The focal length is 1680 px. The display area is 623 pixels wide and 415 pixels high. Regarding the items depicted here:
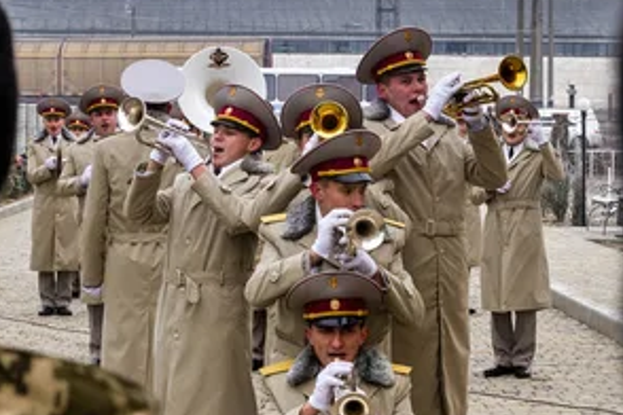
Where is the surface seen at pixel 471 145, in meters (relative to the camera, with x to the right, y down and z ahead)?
(0.77, -0.30, 8.07)

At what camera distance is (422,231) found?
310 inches

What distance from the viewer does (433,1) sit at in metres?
77.5

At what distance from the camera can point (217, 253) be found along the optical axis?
792 centimetres

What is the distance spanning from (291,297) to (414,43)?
2.14 meters

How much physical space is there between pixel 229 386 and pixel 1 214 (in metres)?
23.1

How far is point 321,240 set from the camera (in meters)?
6.48

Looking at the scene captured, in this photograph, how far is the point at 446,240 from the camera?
792cm

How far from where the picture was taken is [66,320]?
15958mm

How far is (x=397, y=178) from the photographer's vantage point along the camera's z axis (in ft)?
26.0

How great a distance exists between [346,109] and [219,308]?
43.5 inches

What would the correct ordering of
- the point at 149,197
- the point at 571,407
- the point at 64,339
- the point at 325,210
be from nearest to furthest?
1. the point at 325,210
2. the point at 149,197
3. the point at 571,407
4. the point at 64,339

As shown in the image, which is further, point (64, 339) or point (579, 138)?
point (579, 138)

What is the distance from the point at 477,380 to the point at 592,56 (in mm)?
58701

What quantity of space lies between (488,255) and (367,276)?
6355 millimetres

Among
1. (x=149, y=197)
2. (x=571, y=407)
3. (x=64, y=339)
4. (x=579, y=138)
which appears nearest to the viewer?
(x=149, y=197)

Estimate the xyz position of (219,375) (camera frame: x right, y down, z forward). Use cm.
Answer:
(-42, 77, 769)

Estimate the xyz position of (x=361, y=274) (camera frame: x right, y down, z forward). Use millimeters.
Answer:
(192, 257, 6469)

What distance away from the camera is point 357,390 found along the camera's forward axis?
5.83 metres

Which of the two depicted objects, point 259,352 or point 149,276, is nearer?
point 149,276

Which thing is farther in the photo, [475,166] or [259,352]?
[259,352]

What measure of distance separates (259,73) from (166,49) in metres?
29.5

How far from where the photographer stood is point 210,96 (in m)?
10.5
